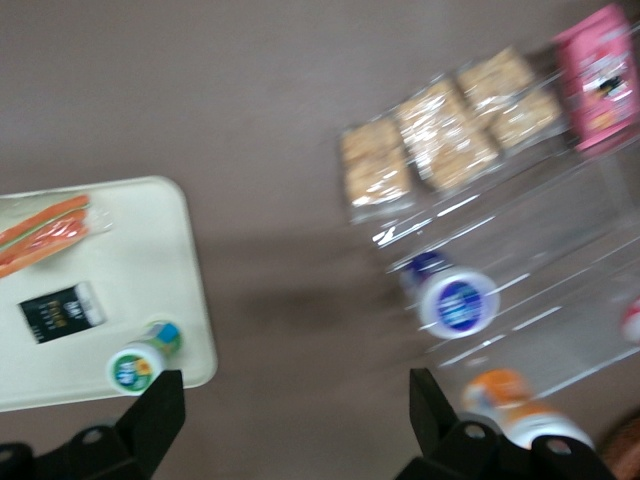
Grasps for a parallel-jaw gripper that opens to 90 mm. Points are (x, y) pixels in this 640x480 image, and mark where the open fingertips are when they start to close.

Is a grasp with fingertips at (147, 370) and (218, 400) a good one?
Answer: No

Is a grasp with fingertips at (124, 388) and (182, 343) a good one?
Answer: Yes

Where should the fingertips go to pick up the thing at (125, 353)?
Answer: [[117, 338], [163, 373]]

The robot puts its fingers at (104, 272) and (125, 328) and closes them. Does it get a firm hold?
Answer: No

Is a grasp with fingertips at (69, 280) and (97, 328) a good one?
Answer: Yes

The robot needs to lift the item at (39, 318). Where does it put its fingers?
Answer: [[54, 280], [80, 336]]

